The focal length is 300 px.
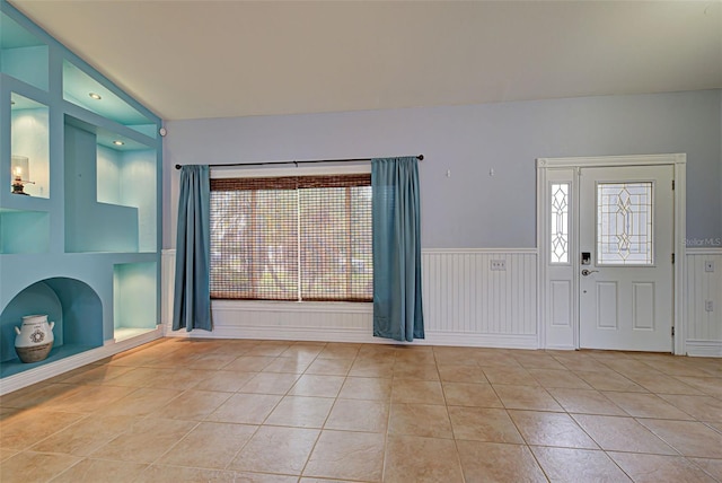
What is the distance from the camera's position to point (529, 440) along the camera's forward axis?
1843 millimetres

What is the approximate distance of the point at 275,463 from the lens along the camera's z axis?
65.4 inches

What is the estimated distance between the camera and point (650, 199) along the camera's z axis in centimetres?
334

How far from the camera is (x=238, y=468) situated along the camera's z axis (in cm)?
162

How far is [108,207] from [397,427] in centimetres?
414

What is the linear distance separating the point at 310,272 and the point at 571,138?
3.43 meters

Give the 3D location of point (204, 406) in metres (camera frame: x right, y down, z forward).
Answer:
(-1.17, 1.23, 2.25)

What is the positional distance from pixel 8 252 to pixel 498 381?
470 cm

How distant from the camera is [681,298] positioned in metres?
3.27

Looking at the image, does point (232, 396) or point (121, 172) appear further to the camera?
point (121, 172)

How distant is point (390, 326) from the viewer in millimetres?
3584

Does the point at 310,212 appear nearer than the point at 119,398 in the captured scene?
No

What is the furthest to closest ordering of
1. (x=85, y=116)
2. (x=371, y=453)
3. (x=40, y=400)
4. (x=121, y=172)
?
(x=121, y=172)
(x=85, y=116)
(x=40, y=400)
(x=371, y=453)

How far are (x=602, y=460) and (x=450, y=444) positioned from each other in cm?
82

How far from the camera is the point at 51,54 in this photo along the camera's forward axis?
111 inches

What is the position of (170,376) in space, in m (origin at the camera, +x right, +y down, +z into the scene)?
(-1.76, 1.25, 2.80)

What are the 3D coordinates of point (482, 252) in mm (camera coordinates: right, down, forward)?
(1425, 126, 3547)

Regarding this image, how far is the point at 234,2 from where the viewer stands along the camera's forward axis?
8.18 ft

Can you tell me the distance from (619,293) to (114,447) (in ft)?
15.3

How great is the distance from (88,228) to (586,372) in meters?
5.56

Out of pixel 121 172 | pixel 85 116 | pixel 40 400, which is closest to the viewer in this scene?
pixel 40 400

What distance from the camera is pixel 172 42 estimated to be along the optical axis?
9.43ft

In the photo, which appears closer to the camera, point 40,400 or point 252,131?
point 40,400
